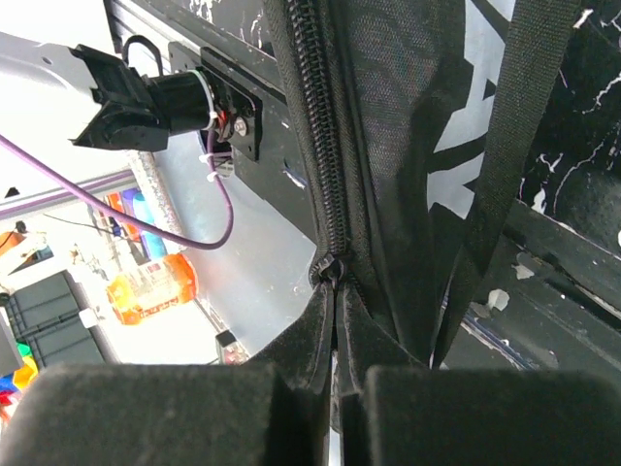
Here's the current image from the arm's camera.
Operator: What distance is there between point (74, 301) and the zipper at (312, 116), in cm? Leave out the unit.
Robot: 281.3
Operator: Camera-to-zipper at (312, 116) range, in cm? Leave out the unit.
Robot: 10.6
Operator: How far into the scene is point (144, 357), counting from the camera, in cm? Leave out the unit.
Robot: 242.5
